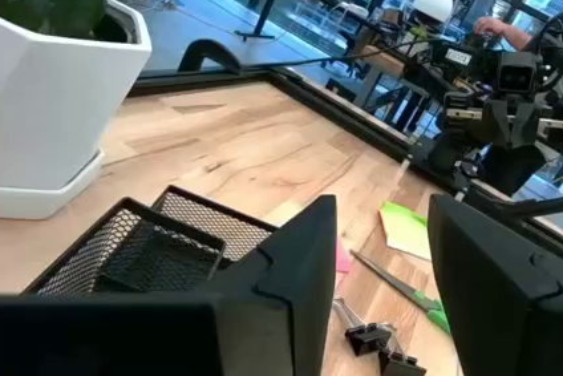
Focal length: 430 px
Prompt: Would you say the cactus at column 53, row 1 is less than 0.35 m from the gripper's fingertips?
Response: yes

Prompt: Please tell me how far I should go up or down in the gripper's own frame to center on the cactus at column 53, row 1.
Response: 0.046 m up

